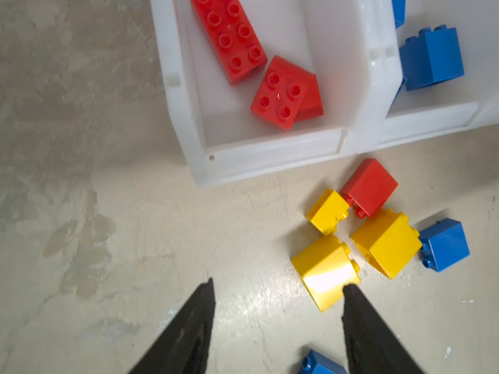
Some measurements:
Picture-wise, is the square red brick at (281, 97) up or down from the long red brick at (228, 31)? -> Down
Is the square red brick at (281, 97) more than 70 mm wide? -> No
